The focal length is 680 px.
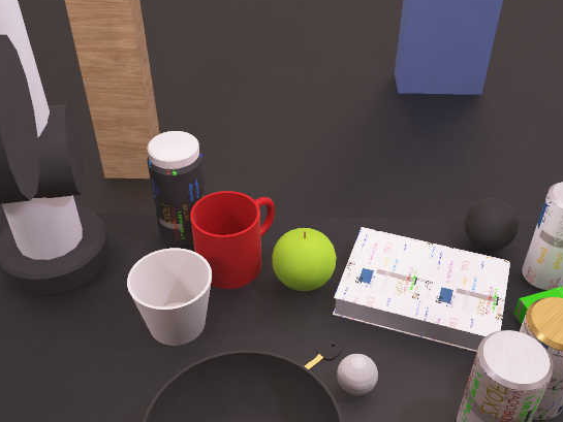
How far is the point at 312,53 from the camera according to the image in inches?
108.44

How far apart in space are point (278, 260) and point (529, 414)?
1.044 feet

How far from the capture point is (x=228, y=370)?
2.219 ft

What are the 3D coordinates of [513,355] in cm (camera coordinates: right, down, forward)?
(20.7, 12.9, 60.0)

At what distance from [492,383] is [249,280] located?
0.335m

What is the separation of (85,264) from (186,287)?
0.420ft

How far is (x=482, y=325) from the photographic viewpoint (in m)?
0.743

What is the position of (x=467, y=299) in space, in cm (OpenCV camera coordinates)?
(21.3, 10.2, 77.2)

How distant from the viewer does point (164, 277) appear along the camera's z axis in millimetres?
783

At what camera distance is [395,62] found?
269.8 centimetres

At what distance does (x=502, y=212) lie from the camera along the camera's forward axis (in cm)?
83.3

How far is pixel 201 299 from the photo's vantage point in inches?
28.40

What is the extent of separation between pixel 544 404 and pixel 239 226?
409mm

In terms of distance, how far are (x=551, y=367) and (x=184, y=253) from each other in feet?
1.309

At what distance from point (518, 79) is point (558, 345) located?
2182mm

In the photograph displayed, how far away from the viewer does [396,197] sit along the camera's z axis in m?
2.073

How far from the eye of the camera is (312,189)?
2.104m

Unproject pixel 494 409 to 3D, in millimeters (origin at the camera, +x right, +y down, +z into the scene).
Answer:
(192, 179, 605)
